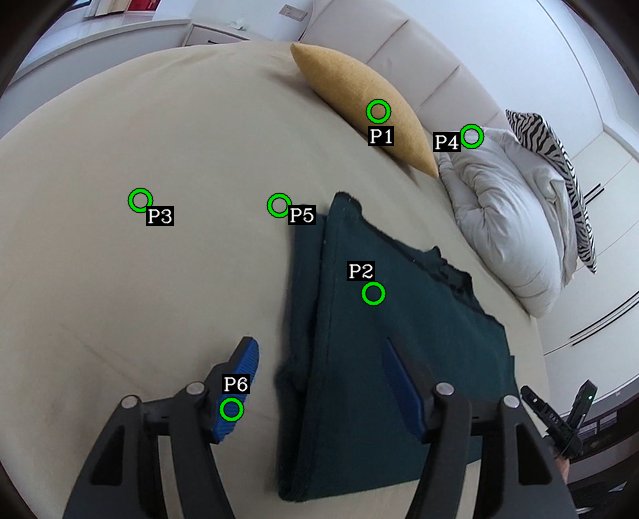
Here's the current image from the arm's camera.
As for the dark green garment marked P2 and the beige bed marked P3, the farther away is the dark green garment.
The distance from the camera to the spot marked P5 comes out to 21 cm.
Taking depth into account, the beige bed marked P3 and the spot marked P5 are 12 cm apart.
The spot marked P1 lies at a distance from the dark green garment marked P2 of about 40 cm.
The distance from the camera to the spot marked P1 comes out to 41 cm.
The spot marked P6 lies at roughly 7 cm from the camera.
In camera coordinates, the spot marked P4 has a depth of 59 cm.
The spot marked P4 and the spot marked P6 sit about 88 cm from each other.
